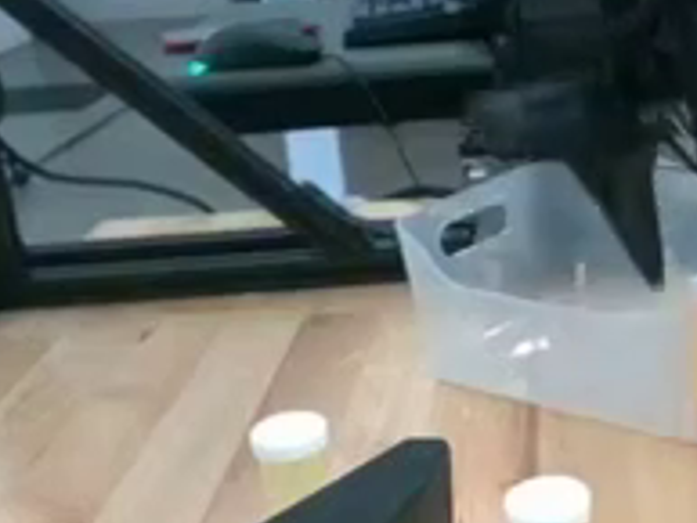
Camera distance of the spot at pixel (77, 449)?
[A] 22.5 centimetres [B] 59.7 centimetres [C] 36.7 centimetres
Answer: B
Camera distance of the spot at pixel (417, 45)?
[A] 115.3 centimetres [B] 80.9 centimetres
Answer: A
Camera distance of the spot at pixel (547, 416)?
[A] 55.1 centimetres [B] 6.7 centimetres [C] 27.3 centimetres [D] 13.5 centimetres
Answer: A
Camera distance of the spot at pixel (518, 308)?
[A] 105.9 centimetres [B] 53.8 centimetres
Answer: B
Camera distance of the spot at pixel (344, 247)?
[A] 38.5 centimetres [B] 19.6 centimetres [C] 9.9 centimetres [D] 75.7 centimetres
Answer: D
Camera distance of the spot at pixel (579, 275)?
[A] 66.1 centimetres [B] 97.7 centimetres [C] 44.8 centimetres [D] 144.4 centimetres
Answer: A
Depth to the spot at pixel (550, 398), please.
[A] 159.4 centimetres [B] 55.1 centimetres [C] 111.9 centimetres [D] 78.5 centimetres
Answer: B
